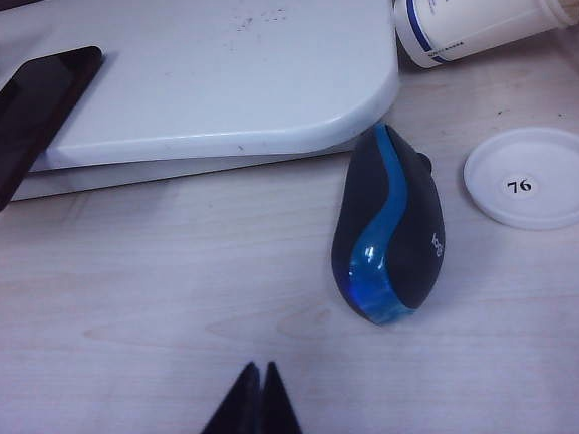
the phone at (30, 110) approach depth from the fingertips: 22.8cm.
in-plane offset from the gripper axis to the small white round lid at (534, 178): 12.4cm right / 3.7cm down.
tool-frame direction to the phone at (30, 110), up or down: Down.
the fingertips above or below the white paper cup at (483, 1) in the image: Below.
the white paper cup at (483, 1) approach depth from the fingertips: 21.8cm.
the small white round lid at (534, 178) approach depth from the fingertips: 14.8cm.
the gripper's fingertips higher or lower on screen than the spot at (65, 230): Lower.
